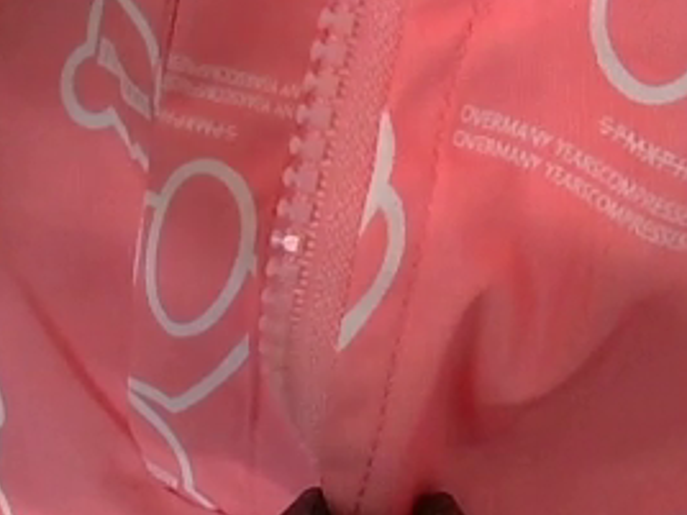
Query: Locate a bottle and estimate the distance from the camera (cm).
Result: The camera can't see the bottle from here.
Query: How far into the scene is the spot at pixel <355, 88>, counting from the camera?
Result: 11.8 cm
Query: Find the zipper teeth. Give the pixel, then the depth in cm.
Result: <319, 108>, 12.0 cm
Query: the depth at the spot at pixel <211, 272>?
Result: 15.2 cm
